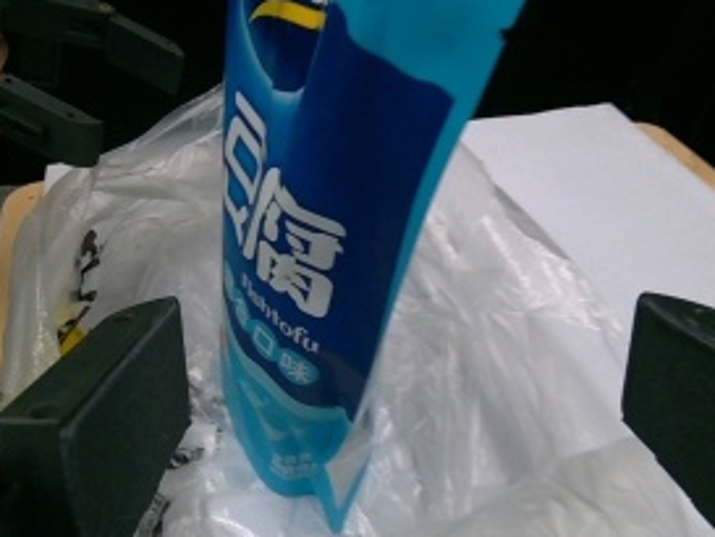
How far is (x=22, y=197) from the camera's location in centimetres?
42.3

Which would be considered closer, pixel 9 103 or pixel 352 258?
pixel 352 258

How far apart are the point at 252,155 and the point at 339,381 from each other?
0.075m

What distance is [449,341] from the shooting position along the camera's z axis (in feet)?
1.013

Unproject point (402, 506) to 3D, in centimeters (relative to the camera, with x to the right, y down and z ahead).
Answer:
(1.9, 10.3, 24.2)

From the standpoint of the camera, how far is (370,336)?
0.153 m

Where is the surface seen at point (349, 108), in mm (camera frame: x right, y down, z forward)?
(-2, -33, 117)

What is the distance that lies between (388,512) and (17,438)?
0.205m

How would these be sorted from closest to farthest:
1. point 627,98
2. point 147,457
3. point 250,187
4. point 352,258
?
1. point 147,457
2. point 352,258
3. point 250,187
4. point 627,98

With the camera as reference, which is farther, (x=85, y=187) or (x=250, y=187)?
(x=85, y=187)

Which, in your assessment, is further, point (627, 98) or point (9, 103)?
point (627, 98)

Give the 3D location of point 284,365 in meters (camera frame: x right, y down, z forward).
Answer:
(-0.024, 0.032, 0.185)

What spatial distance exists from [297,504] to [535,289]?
5.51 inches

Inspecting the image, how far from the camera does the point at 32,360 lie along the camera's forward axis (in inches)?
7.01

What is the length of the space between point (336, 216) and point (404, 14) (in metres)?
0.052

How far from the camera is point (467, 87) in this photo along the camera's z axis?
0.094 meters

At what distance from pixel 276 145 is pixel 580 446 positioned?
211 mm

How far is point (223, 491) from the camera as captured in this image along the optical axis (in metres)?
0.245

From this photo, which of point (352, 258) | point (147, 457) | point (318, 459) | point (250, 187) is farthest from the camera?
point (318, 459)

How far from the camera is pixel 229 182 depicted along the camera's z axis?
0.627ft

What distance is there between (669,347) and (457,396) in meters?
0.208

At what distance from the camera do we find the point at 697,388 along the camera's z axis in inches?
3.07

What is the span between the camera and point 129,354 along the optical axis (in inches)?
2.97
